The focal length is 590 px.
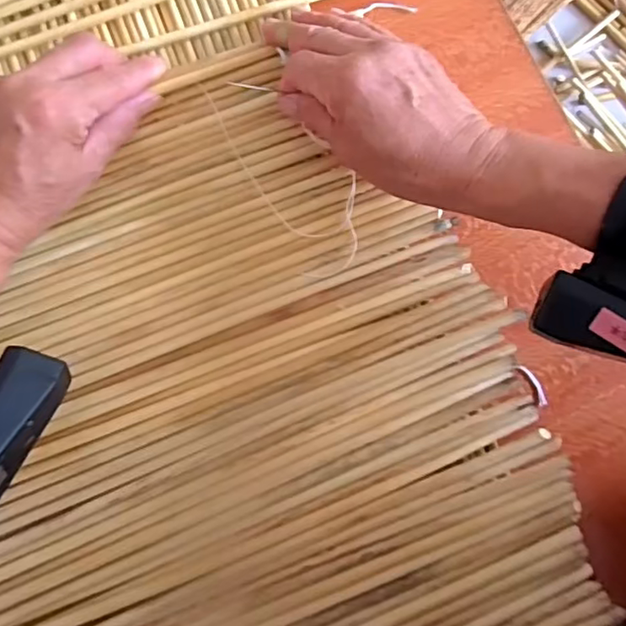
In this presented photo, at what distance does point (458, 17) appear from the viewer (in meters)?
0.38

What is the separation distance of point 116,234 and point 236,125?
0.334 ft

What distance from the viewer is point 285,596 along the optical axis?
1.250ft

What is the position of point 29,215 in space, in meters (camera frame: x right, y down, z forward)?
(-0.152, -0.054, 0.309)

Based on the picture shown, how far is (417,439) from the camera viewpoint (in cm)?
37.5

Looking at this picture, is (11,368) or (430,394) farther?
(430,394)

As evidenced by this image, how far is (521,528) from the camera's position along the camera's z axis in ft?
1.24

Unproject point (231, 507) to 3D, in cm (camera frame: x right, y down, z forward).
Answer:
(-4.9, 10.8, 38.0)

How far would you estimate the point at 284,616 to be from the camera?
38.2 centimetres

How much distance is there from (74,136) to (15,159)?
1.25 inches

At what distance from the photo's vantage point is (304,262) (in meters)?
0.37

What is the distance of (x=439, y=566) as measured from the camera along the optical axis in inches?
14.84

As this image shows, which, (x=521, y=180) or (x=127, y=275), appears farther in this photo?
(x=127, y=275)

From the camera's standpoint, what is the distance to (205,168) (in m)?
0.36

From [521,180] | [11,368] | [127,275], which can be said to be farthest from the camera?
[127,275]

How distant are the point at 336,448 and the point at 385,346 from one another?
65mm

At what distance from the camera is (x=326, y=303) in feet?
1.21

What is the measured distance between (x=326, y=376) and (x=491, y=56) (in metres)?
0.24

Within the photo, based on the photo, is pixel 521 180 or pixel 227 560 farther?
pixel 227 560

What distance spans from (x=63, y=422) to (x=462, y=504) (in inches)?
9.38

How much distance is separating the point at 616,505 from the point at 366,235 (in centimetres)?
23.5

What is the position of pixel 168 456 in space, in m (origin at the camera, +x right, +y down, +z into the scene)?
(-0.087, 0.080, 0.379)

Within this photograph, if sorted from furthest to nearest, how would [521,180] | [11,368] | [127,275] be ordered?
[127,275]
[11,368]
[521,180]
